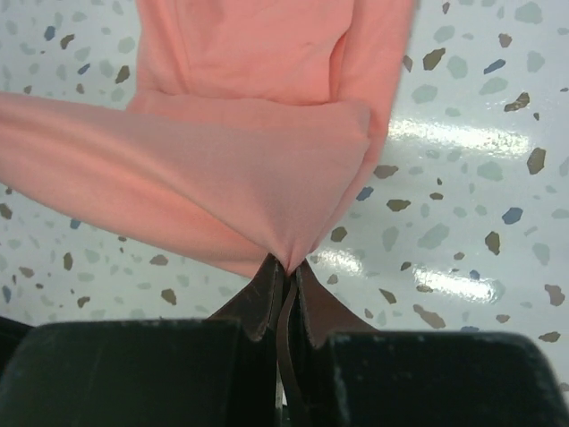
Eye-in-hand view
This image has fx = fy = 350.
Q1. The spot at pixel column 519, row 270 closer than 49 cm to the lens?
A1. yep

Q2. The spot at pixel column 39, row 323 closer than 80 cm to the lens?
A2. yep

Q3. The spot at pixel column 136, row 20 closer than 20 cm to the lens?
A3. nope

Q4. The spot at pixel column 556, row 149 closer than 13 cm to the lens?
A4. nope

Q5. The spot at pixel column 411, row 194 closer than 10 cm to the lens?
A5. nope

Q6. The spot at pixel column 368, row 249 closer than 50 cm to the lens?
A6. yep

